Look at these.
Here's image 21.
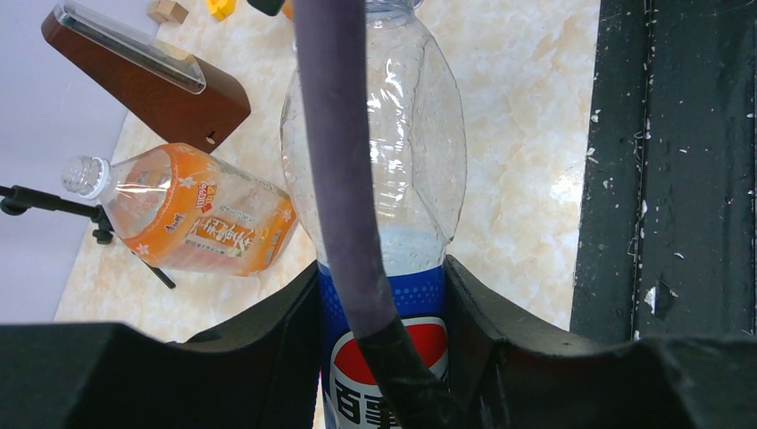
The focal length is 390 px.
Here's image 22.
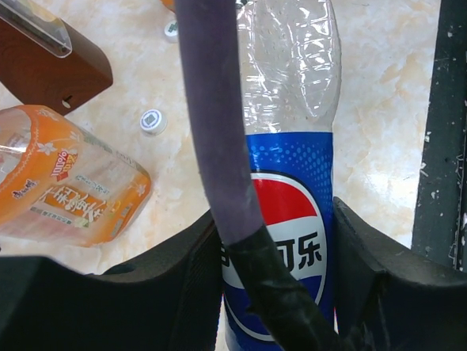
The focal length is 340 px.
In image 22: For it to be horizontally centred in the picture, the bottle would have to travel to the right.
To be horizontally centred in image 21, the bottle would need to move right.
